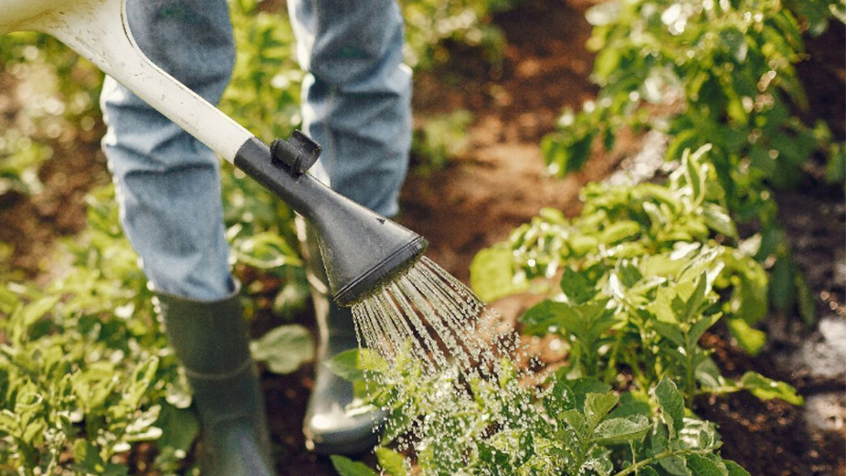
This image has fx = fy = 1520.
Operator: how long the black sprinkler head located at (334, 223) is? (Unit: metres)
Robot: About 0.188 m.
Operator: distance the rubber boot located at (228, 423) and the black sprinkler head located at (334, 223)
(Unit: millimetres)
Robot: About 468 mm.
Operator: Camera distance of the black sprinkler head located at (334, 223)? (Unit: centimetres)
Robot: About 141.8 cm.
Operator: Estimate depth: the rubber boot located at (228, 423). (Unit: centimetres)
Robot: About 182.6 cm.
